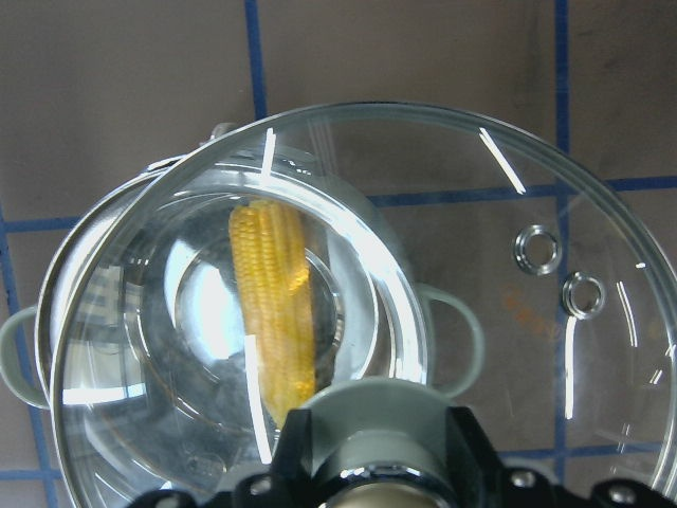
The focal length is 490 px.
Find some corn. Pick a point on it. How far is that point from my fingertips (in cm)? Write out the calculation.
Where the fingertips would meet: pixel (378, 434), depth ~ 16.0 cm
Corn: pixel (264, 228), depth ~ 27.4 cm
Ahead = object depth - fingertip depth = 27.4 - 16.0 = 11.4 cm
Right of the fingertips ~ -5.6 cm
Down from the fingertips ~ -7.3 cm
Straight-line distance = sqrt(ahead**2 + right**2 + down**2) = sqrt(11.4**2 + (-5.6)**2 + (-7.3)**2) = 14.6 cm
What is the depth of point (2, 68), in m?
0.40
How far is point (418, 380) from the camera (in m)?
0.28
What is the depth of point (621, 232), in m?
0.18
